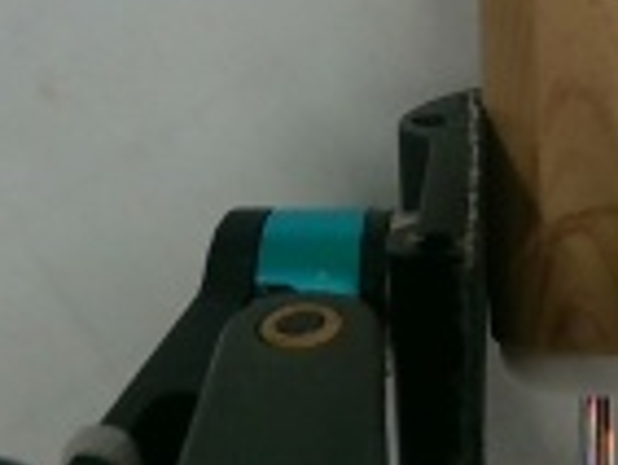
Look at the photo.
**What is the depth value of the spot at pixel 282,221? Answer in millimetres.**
83

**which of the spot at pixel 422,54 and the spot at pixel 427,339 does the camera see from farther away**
spot at pixel 422,54

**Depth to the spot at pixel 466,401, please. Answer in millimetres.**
73

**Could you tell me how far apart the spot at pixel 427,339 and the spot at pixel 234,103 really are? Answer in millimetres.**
51

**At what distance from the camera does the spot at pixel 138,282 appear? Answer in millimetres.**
117

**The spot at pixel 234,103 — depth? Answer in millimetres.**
113

